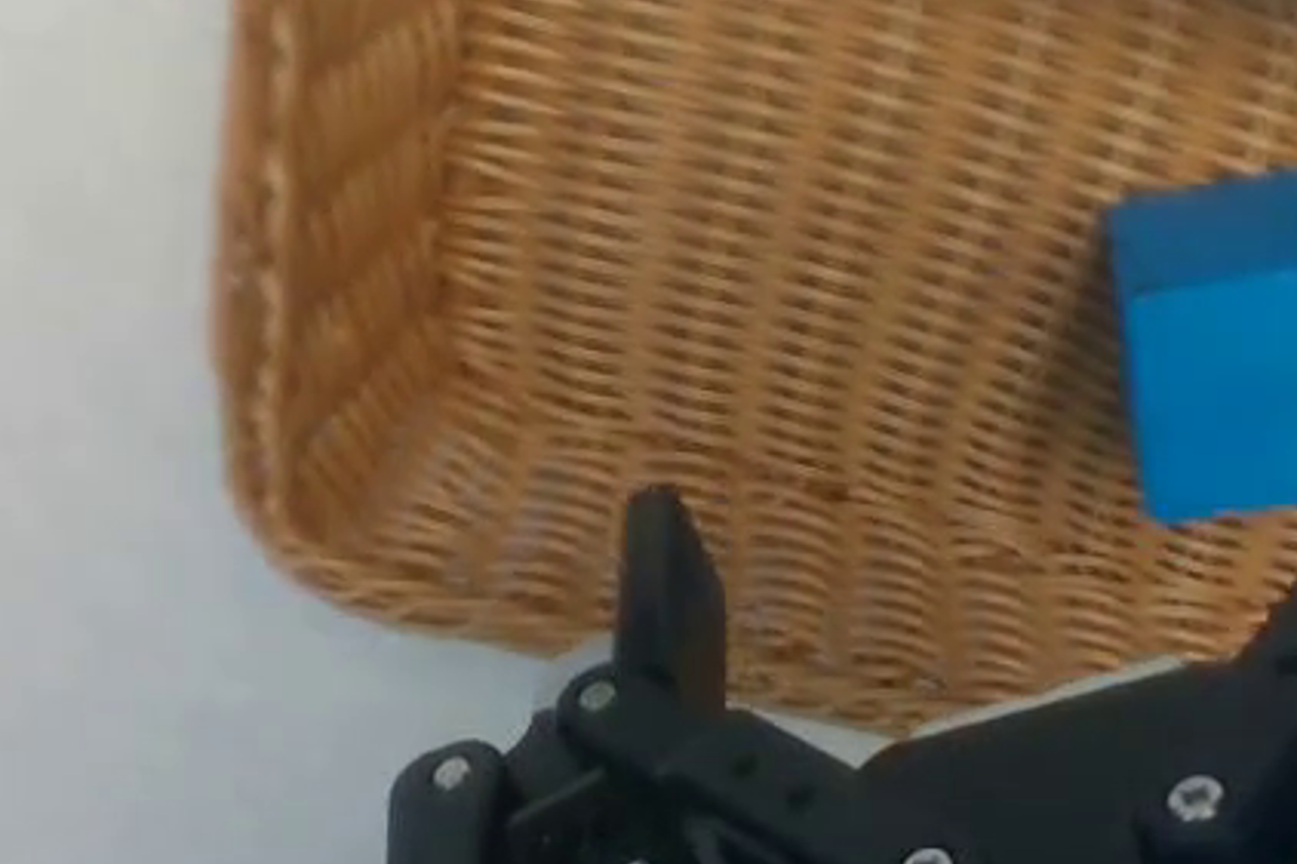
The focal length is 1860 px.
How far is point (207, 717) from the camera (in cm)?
49.8
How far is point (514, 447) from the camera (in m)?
0.426
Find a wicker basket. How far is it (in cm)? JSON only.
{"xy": [683, 250], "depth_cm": 40.0}
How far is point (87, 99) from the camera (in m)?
0.405
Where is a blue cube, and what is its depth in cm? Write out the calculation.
Location: (1252, 376)
Edge pixels: (1245, 177), (1292, 506)
Size in pixels = sqrt((1292 - 1245)**2 + (506 - 177)**2) = 332 px
Actual size ~ 6.8 cm
Depth = focal length * actual size / size in pixels = 1860 * 6.8 / 332 = 38.1 cm
